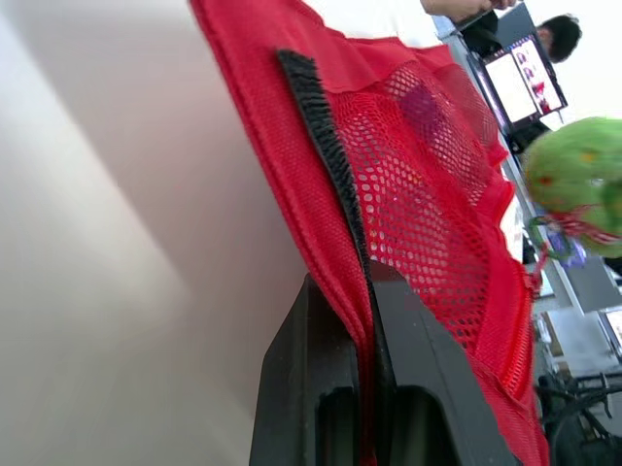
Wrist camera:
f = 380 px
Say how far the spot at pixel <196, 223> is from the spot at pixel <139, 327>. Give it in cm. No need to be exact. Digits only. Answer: 3
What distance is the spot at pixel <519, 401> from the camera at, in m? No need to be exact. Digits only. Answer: 0.12
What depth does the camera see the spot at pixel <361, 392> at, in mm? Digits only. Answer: 63
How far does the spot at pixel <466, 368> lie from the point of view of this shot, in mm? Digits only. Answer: 61
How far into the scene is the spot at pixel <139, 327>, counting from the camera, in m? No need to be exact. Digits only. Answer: 0.08
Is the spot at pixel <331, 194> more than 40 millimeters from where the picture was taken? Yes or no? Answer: Yes
